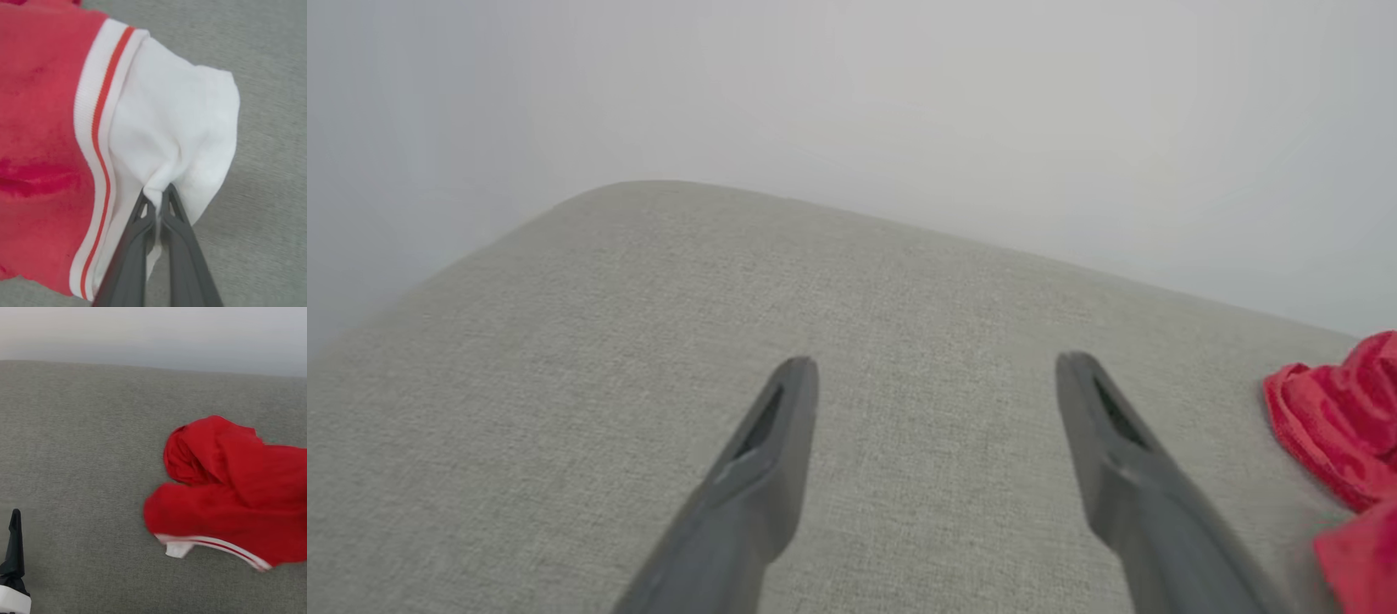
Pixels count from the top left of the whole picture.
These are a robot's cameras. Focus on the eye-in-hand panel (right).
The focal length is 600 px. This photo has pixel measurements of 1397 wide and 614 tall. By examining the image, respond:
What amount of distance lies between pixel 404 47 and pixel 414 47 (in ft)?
0.043

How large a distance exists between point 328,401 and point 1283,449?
0.434 m

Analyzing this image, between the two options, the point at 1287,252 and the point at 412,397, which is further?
the point at 1287,252

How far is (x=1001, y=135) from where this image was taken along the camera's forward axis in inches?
21.95

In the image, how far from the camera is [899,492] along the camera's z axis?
247 millimetres

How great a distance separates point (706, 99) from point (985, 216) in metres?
0.300

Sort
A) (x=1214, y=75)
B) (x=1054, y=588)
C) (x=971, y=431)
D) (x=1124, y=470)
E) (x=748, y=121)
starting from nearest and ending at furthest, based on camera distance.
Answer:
1. (x=1124, y=470)
2. (x=1054, y=588)
3. (x=971, y=431)
4. (x=1214, y=75)
5. (x=748, y=121)

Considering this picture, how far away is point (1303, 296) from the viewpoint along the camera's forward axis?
580 millimetres

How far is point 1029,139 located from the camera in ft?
1.819

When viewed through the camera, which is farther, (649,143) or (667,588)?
(649,143)

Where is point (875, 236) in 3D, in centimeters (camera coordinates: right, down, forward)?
(1.7, -5.1, 43.3)

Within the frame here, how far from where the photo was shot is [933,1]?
50.7 centimetres

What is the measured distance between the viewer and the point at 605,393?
284mm

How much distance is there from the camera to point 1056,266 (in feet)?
1.355

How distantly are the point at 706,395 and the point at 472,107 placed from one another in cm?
56.0

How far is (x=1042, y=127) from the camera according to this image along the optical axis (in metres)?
0.546

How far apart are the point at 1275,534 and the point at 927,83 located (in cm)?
45.3

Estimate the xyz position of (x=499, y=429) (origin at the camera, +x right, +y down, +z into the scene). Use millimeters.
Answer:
(-142, 50, 264)

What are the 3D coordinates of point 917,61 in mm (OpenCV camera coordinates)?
(59, -226, 537)

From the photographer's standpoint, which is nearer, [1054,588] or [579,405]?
[1054,588]

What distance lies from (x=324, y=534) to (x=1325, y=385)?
1.404 ft

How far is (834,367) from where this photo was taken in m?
0.307

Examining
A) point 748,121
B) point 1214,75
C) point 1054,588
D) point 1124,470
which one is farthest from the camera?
point 748,121
